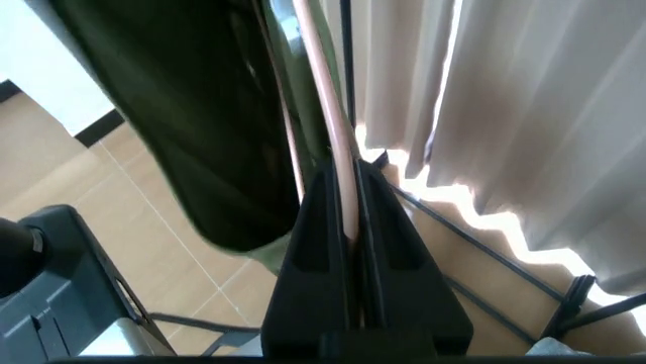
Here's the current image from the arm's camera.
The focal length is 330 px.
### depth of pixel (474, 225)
106.4 centimeters

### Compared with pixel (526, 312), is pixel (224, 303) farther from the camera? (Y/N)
Y

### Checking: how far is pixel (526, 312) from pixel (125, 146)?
178.6 centimeters

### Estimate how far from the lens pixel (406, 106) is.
92.8 centimeters

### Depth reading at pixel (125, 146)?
161.5 centimeters

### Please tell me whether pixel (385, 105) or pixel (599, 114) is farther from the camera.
Pixel (385, 105)

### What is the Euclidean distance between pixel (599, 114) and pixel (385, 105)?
51.6 centimeters

